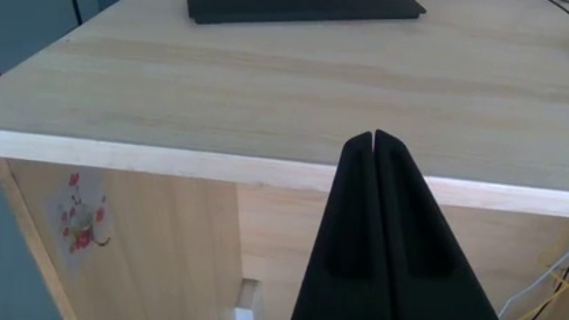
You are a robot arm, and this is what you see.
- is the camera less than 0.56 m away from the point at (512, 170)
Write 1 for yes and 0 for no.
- 1
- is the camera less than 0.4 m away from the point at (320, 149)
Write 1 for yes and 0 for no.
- 1
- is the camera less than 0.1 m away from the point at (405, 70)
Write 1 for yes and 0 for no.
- 0
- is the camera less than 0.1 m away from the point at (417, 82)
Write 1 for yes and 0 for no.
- 0
